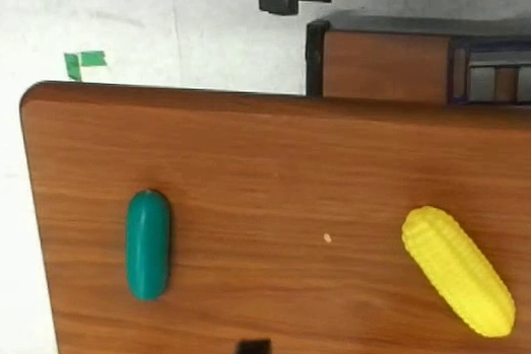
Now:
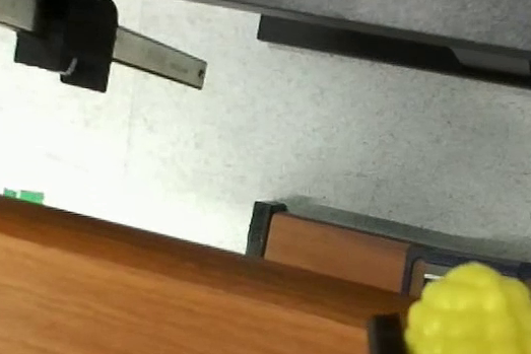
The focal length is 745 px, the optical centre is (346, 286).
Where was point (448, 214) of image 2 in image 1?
[474, 3]
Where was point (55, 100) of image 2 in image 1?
out of view
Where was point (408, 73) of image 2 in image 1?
out of view
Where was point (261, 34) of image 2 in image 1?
out of view
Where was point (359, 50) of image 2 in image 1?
out of view
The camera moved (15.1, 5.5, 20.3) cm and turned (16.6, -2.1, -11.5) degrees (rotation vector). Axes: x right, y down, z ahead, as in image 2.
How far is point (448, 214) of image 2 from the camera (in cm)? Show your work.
In image 1: (474, 3)
Lens distortion: small
With the camera's turn undone = (474, 3) rotated by (-16.6, 2.1, 11.5) degrees = (524, 260)
Disparity in x = 524 − 448 = 76 px
Pixels from centre = 524 − 346 = 178 px
Depth = (focal length × move right − pixels from centre × move ahead) / disparity = (745 × 15.1 − 178 × 20.3) / 76 = (11249.5 − 3613.4) / 76 = 7636.1 / 76 = 100.5 cm
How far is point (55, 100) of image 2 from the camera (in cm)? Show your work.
In image 1: out of view, so can't triangulate
Depth ≈ 112.4 cm
